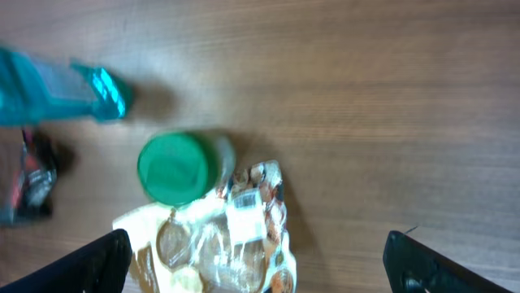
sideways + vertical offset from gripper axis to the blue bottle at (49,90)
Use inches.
left 6.9 / up 0.9
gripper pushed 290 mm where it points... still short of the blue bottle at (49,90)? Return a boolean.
false
